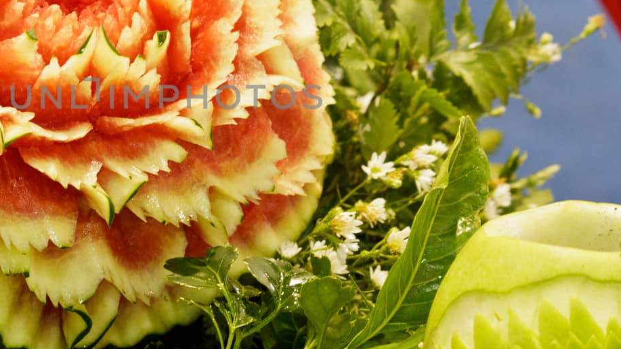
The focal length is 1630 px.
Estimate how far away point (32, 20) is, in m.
0.694
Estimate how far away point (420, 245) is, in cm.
67.7
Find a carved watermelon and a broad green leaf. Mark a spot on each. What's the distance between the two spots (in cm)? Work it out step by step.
Carved watermelon: at (6, 106), depth ≈ 68.7 cm
Broad green leaf: at (435, 236), depth ≈ 67.8 cm
Gap across the image ≈ 18.8 cm
Depth gap = 68.7 - 67.8 = 0.9 cm
Distance = √(gap across the image² + depth gap²) = √(18.8² + 0.9²) = 18.8 cm
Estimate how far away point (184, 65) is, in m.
0.705
